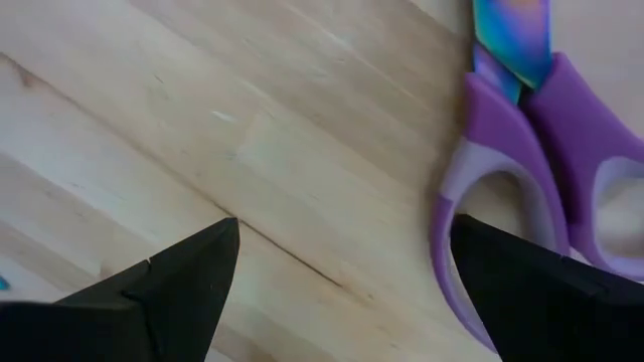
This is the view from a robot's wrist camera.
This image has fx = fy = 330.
How far off is the purple-handled scissors at <544, 151> from whoever took this picture (mm)? Format: JSON
=> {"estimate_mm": 92}
Out of pixel <117, 245> and pixel <117, 61>, which is closer in? Format: JSON
=> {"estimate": "pixel <117, 61>"}
Distance from pixel <519, 136> to the purple-handled scissors at <544, 151> (mm)? Format: JSON
=> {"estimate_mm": 12}
Which one is closer to the lens, pixel <173, 43> or pixel <235, 301>, in this image? Format: JSON
=> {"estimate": "pixel <173, 43>"}
Can you tell me whether pixel <209, 200> or pixel <519, 136> is closer to the camera? Format: JSON
=> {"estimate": "pixel <519, 136>"}
Estimate depth: pixel <562, 213>. [mm] Format: JSON
=> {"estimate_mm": 95}
Find the distance between pixel <117, 245> and pixel <235, 301>. [mm] Format: JSON
=> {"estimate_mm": 64}
